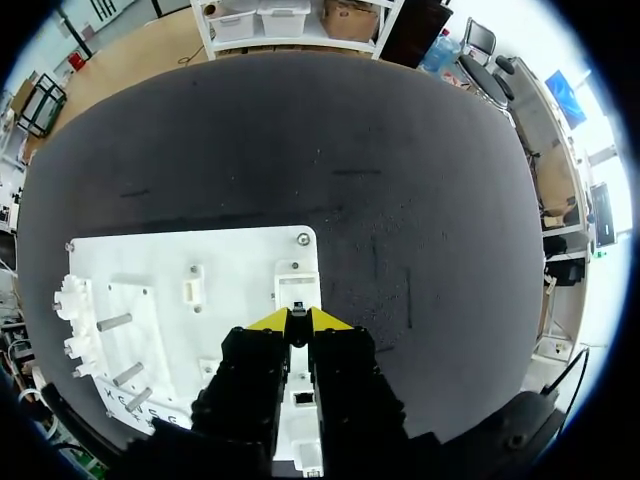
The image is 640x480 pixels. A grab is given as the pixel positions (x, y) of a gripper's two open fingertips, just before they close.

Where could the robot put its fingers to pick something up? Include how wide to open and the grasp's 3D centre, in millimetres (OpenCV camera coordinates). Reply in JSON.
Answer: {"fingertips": [[177, 289], [215, 291]], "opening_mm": 34, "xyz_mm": [-85, 43, 140]}

